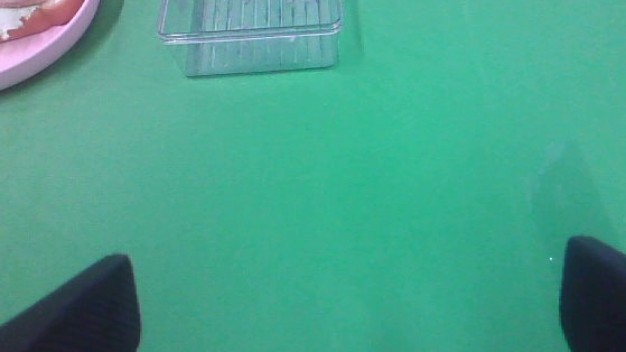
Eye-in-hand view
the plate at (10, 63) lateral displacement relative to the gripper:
Left: 24.7 cm.
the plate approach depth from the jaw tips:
33.3 cm.
